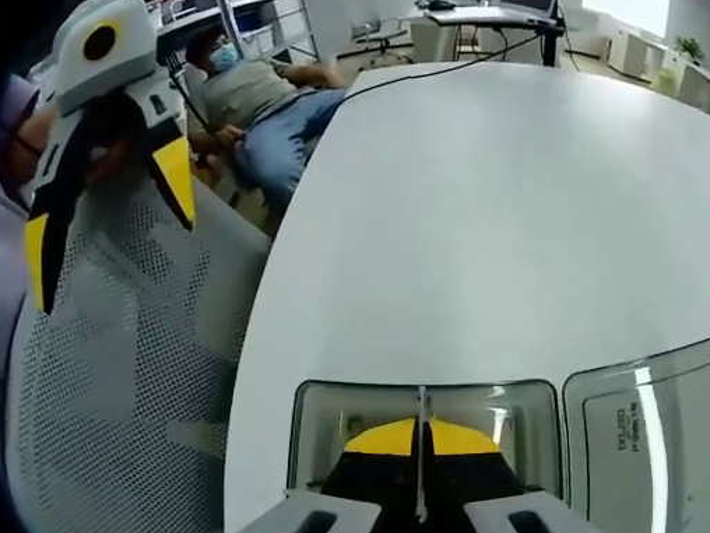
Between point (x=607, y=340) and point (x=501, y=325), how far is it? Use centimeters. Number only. 7.6
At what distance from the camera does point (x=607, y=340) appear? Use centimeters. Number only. 13.2
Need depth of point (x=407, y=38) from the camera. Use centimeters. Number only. 332.2
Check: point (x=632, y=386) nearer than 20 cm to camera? yes
